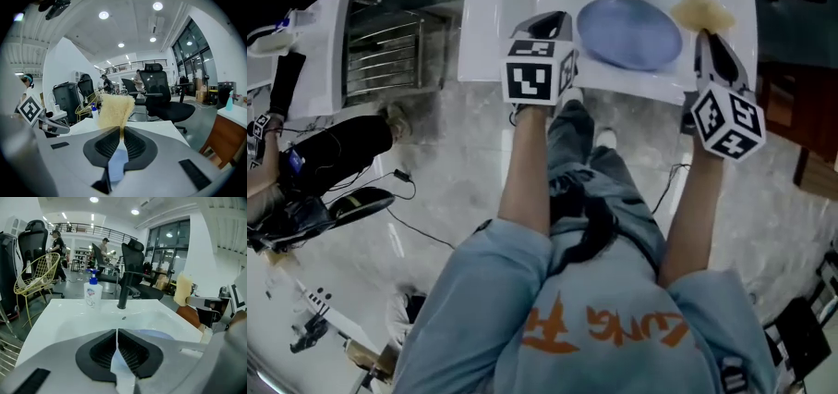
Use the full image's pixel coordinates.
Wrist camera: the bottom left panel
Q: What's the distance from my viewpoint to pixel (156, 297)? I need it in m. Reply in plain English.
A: The range from the camera to pixel (156, 297) is 0.756 m.
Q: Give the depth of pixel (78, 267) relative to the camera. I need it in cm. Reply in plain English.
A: In camera coordinates, pixel (78, 267) has a depth of 367.4 cm.
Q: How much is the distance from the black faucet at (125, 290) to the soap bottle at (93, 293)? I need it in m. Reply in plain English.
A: In the real scene, the black faucet at (125, 290) and the soap bottle at (93, 293) are separated by 0.140 m, point to point.
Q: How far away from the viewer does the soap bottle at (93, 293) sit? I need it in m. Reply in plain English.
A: The z-distance from the camera to the soap bottle at (93, 293) is 0.236 m.
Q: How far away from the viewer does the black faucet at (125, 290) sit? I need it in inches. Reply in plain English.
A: The black faucet at (125, 290) sits 12.2 in from the camera.
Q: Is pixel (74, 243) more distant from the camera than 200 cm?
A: yes
